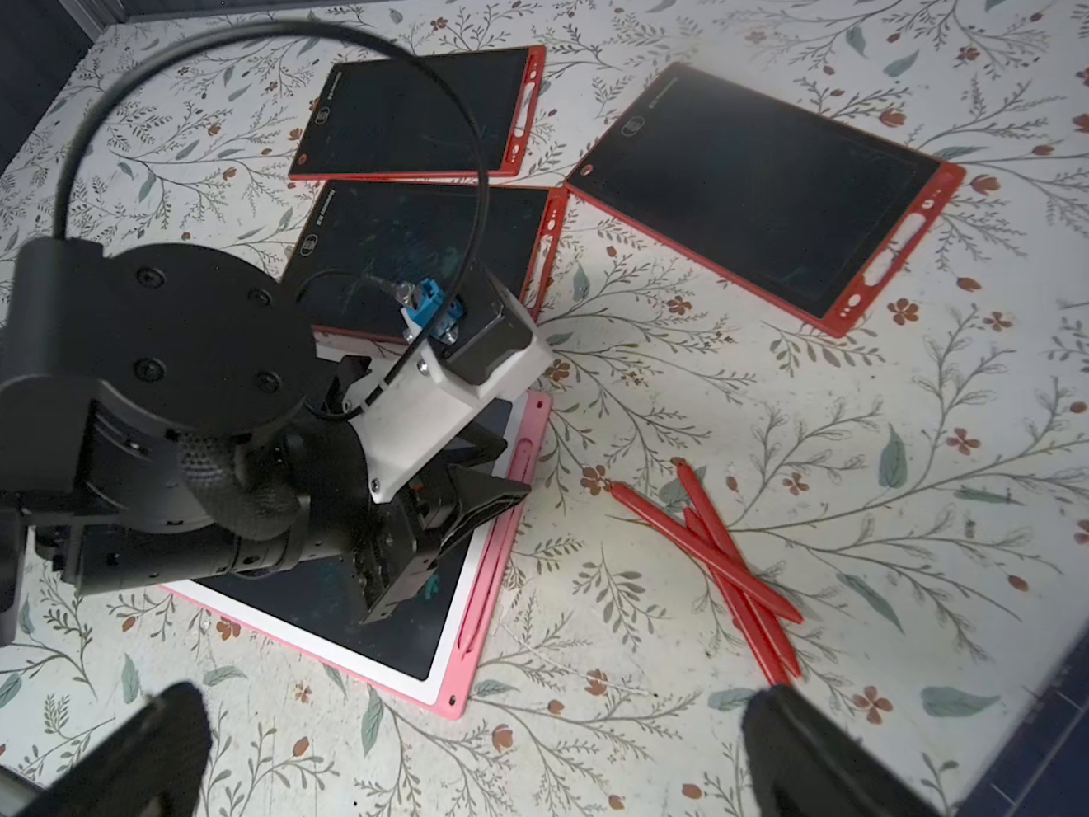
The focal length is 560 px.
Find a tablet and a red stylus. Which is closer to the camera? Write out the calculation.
Tablet: pixel (786, 198), depth ≈ 38.0 cm
Red stylus: pixel (654, 518), depth ≈ 31.4 cm
Compare the depths: 31.4 < 38.0
Closer: red stylus
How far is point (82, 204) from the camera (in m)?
0.580
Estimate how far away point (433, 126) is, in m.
0.493
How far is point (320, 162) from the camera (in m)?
0.510
